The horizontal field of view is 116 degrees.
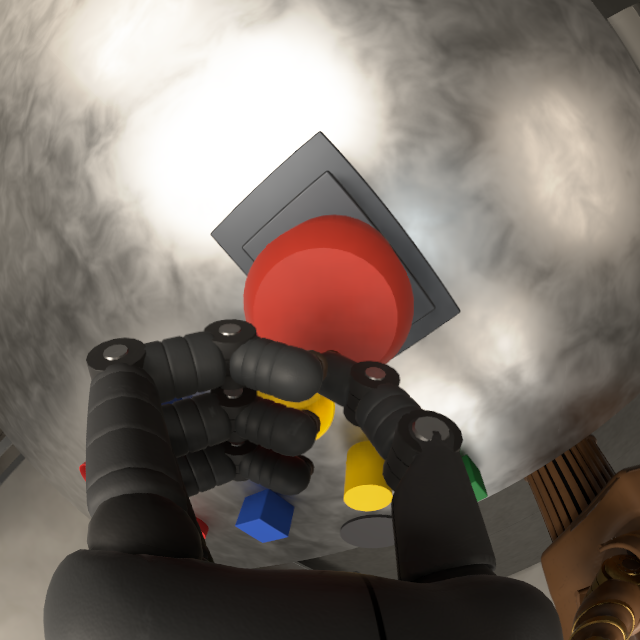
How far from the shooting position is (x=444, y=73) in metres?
0.204

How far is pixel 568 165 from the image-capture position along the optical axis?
216mm

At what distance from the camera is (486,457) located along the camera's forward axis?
365mm

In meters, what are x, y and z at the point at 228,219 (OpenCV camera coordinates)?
(-0.072, -0.079, 0.232)

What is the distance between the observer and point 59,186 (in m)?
0.280

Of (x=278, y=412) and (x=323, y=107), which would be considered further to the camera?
(x=323, y=107)

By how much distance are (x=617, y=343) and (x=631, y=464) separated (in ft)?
8.778

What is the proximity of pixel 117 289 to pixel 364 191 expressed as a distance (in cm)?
30.5

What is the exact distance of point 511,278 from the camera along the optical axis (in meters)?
0.271

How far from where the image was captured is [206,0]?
186mm

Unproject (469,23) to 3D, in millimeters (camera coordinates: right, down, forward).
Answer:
(140, -277, 176)

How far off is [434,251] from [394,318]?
0.517 ft

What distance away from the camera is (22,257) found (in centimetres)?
32.8

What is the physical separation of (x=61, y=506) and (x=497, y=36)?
291.7 centimetres

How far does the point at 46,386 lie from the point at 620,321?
91.9cm

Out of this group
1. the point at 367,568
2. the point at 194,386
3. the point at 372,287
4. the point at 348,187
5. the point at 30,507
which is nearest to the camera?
the point at 194,386

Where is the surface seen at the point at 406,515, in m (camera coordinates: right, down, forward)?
(0.021, 0.047, 0.064)

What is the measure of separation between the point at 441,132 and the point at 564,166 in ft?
0.442

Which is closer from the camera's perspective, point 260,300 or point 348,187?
point 260,300

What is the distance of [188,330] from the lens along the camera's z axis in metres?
0.336

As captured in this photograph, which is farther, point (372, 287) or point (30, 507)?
point (30, 507)

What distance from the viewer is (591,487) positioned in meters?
0.538

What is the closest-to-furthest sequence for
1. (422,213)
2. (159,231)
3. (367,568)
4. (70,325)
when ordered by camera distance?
(422,213) → (159,231) → (70,325) → (367,568)
